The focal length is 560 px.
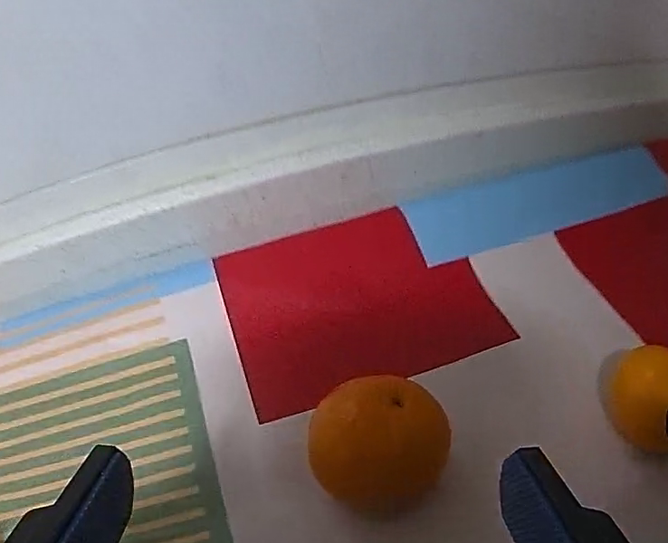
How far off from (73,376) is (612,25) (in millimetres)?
319

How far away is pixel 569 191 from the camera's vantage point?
262mm

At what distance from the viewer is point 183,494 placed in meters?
0.168

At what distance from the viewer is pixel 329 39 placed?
22.2cm

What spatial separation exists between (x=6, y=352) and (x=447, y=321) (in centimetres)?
18.9

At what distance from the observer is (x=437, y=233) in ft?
0.799

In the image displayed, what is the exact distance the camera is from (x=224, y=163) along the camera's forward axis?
0.237 meters

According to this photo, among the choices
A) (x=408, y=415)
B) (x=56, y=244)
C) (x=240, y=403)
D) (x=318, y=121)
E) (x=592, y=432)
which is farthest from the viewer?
(x=318, y=121)

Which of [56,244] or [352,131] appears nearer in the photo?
[56,244]

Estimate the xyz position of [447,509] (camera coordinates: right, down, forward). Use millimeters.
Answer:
(36, 73, 158)

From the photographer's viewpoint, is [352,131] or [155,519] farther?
[352,131]

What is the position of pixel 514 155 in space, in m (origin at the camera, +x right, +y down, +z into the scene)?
(0.091, -0.059, 0.267)

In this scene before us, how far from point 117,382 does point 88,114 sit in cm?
10.9

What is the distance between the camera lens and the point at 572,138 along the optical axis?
0.272m

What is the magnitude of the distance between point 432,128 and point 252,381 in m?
0.141

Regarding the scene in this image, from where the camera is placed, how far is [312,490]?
167 millimetres

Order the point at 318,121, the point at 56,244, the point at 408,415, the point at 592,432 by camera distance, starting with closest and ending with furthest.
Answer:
1. the point at 408,415
2. the point at 592,432
3. the point at 56,244
4. the point at 318,121

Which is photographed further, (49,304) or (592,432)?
(49,304)

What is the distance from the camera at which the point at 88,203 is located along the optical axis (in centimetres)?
22.5

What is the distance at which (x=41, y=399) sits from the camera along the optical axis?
0.198 m

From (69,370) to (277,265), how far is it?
9.8 cm

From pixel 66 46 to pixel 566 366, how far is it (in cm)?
22.8

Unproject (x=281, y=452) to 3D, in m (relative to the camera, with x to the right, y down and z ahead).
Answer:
(-0.018, 0.060, 0.179)
